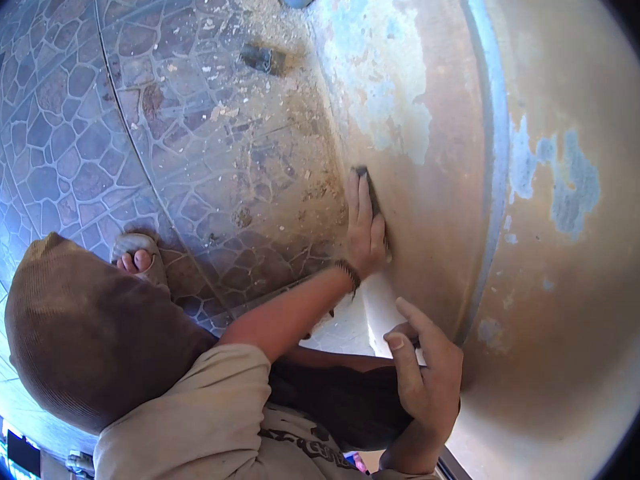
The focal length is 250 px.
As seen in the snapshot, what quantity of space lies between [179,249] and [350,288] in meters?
0.295

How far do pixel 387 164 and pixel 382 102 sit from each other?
0.270ft

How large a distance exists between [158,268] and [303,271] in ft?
0.937

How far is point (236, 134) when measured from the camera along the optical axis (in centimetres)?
33.2

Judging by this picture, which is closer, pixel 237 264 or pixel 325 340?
pixel 237 264

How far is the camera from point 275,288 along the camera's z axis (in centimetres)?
49.7

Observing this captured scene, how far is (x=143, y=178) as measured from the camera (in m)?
0.301

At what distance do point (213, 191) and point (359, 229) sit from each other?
23.6 cm

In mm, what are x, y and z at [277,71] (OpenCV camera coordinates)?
(-58, -243, 289)

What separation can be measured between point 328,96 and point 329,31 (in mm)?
114

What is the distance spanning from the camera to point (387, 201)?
1.142ft

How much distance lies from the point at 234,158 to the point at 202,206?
0.094 metres

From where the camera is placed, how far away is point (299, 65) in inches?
12.39

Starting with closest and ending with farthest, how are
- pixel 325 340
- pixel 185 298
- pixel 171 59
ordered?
pixel 171 59, pixel 185 298, pixel 325 340

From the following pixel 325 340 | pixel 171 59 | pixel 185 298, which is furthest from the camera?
pixel 325 340

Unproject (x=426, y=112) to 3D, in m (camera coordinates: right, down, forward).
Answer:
(0.105, -0.121, 0.198)

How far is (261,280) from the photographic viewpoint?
472 mm

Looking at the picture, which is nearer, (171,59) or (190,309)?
(171,59)

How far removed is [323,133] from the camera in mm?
384

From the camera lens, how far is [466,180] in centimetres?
19.0

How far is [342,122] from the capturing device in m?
0.353

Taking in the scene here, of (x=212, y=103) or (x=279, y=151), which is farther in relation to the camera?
(x=279, y=151)

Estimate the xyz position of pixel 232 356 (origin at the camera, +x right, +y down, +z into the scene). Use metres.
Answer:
(-0.080, 0.110, 0.200)
